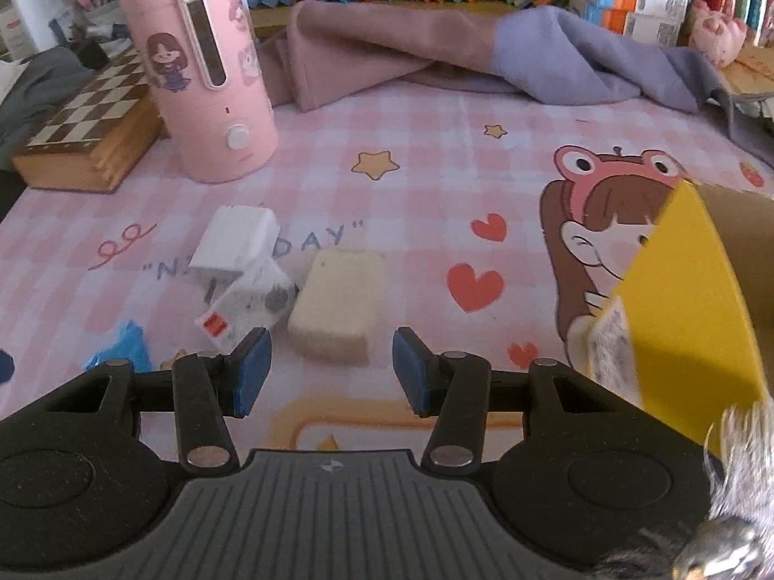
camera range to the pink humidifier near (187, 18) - 8.6 inches.
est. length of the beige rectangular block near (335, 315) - 2.3 inches.
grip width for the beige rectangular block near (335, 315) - 1.6 inches.
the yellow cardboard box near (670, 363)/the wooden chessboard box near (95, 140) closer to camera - The yellow cardboard box.
